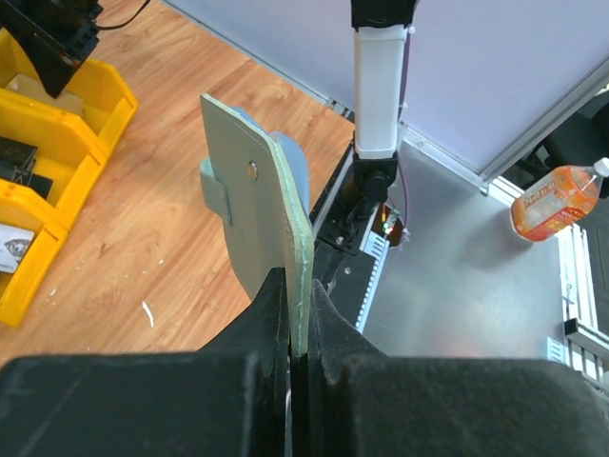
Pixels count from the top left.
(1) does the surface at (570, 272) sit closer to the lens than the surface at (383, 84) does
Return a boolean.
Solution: False
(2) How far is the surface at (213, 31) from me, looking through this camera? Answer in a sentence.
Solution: The estimated depth of the surface at (213, 31) from the camera is 88cm.
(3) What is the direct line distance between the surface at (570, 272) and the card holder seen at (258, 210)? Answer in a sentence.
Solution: The vector from the surface at (570, 272) to the card holder seen at (258, 210) has a length of 91cm.
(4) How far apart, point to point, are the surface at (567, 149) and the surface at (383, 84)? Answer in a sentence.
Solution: The actual distance between the surface at (567, 149) and the surface at (383, 84) is close to 203cm.
